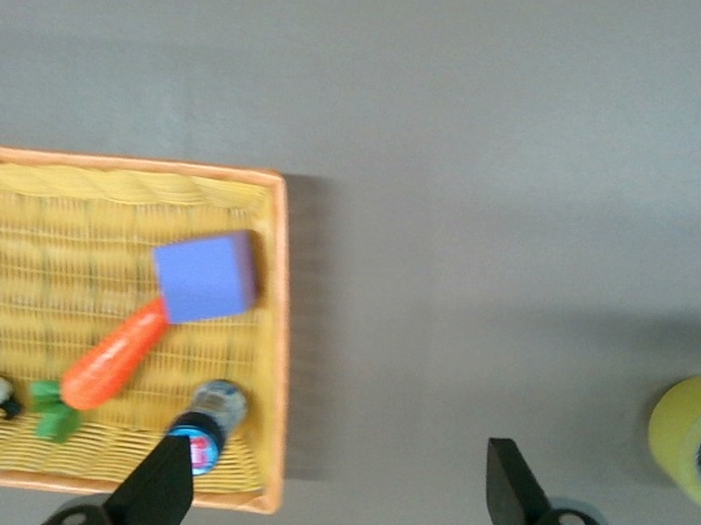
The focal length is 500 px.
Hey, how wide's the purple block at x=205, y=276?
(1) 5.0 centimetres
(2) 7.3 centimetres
2
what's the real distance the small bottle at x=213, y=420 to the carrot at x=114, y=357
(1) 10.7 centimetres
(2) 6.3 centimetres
1
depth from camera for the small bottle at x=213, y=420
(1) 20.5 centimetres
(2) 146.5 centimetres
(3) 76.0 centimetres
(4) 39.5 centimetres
4
